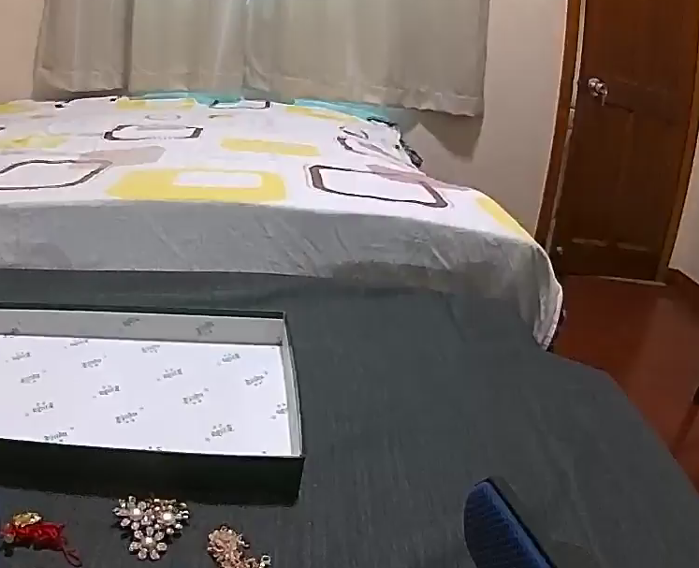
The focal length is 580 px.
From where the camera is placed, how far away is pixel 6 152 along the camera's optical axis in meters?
1.021

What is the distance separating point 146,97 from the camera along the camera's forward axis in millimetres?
1892

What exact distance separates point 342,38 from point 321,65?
0.400 ft

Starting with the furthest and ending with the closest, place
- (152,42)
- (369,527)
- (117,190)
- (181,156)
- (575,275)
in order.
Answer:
1. (575,275)
2. (152,42)
3. (181,156)
4. (117,190)
5. (369,527)

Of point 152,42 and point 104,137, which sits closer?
point 104,137

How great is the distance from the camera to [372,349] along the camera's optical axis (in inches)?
22.83

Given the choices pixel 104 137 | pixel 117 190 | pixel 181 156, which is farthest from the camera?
pixel 104 137

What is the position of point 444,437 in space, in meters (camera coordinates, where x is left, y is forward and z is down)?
(-0.079, 0.451, 0.121)

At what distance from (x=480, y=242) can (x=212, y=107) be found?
1.329 metres

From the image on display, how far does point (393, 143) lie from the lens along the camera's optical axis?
1.706 metres

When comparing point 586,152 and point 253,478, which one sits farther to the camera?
point 586,152

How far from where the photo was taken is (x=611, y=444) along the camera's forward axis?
0.466m

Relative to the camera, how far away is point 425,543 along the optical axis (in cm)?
34.0

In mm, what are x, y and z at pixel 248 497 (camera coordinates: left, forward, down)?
(64, 358, 141)

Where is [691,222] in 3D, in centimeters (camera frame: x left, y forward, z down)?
(-168.4, 242.4, -32.2)

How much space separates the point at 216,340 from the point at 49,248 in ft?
1.098

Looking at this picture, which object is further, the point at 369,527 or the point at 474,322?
the point at 474,322

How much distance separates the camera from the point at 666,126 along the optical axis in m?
2.241

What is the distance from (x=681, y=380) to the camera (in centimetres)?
172.3

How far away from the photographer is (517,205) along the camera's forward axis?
92.03 inches

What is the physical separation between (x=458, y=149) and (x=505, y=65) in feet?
1.302

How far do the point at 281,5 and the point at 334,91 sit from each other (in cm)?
36.1

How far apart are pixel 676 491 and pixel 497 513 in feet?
1.376
